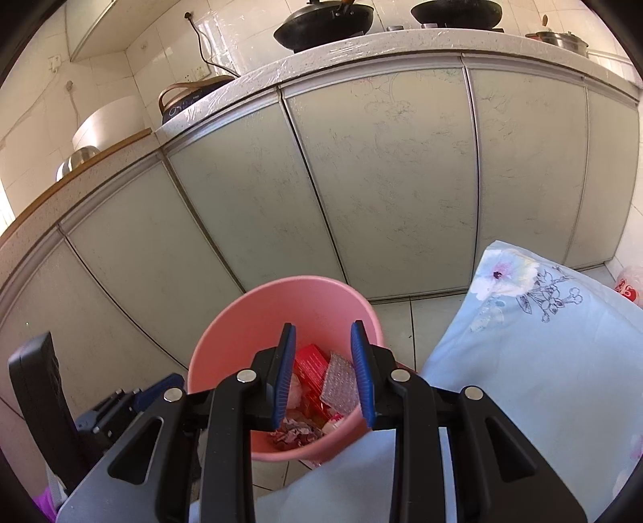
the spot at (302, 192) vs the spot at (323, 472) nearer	The spot at (323, 472).
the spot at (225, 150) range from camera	52.7 centimetres.
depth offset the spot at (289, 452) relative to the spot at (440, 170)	-33.2 centimetres.
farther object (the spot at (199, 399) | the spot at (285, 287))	The spot at (285, 287).
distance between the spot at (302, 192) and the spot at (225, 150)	22.2 centimetres.
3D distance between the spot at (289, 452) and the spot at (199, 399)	13.1 centimetres.
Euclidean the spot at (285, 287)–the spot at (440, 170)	42.8 centimetres.
